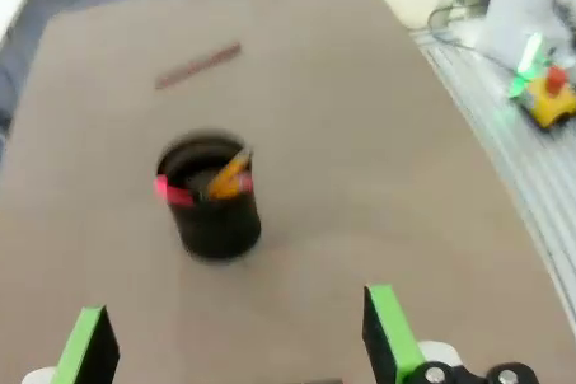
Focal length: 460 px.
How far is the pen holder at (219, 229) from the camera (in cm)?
43.2
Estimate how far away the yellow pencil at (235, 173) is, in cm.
37.3
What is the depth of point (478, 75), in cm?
75.2
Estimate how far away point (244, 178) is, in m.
0.376
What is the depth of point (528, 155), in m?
0.627
